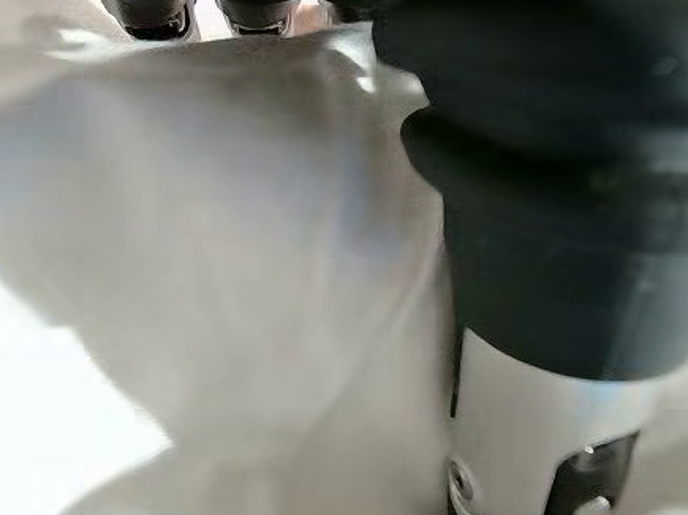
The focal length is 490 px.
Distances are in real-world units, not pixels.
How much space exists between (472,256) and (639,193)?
0.021 m

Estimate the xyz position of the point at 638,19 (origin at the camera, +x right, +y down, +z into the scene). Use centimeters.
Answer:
(2.8, -2.3, 5.1)

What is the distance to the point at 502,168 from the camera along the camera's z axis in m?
0.063

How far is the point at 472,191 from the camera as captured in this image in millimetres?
65

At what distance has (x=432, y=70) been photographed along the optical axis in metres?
0.063

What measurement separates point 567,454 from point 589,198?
0.041 metres

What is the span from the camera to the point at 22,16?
129mm

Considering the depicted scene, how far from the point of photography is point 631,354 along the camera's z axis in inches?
2.78

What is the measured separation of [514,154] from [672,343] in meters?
0.034

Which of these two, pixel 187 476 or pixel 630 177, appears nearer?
pixel 630 177

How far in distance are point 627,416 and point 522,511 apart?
2.4 cm

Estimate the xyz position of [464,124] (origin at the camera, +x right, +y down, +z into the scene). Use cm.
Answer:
(1.5, -1.7, 6.5)

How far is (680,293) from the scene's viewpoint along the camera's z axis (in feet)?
0.216

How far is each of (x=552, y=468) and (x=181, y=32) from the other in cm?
13.4

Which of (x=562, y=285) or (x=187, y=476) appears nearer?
(x=562, y=285)

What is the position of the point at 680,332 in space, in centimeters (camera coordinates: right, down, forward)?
(4.4, 1.0, 7.0)

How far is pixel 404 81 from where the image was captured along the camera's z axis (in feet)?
0.316

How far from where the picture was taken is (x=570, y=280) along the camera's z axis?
6.6 centimetres

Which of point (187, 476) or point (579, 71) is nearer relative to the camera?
point (579, 71)

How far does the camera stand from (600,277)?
0.064 metres
